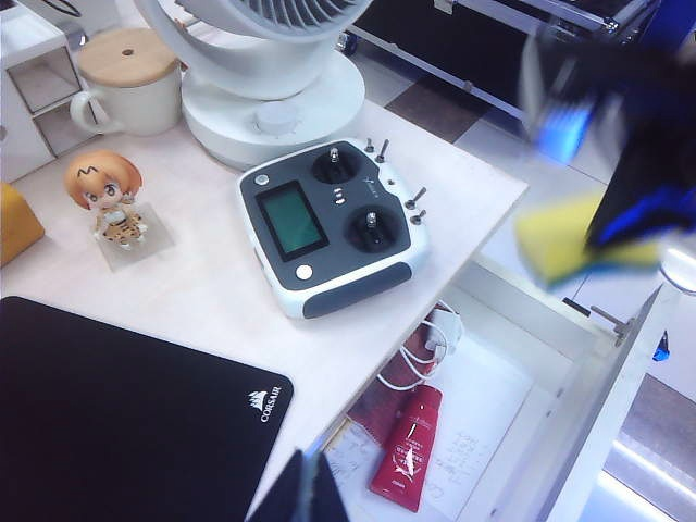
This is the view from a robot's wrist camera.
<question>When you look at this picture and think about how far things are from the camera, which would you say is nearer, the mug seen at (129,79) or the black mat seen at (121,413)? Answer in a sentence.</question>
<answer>Between the mug seen at (129,79) and the black mat seen at (121,413), the one more in the foreground is the black mat.</answer>
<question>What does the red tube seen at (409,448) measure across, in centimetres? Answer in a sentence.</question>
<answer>Side to side, the width of the red tube seen at (409,448) is about 4.6 centimetres.</answer>
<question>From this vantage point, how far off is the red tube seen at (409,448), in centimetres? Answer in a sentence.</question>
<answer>Relative to the camera, the red tube seen at (409,448) sits at a depth of 51.6 centimetres.</answer>
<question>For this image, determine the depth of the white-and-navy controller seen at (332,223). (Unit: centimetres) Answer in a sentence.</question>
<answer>The camera sees the white-and-navy controller seen at (332,223) at a depth of 44.2 centimetres.</answer>
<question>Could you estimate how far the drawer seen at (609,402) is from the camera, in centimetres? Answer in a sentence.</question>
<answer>The drawer seen at (609,402) lies at roughly 43.8 centimetres from the camera.</answer>
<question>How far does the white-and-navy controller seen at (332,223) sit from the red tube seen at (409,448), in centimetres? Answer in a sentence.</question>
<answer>The segment joining the red tube seen at (409,448) and the white-and-navy controller seen at (332,223) has a length of 25.3 centimetres.</answer>
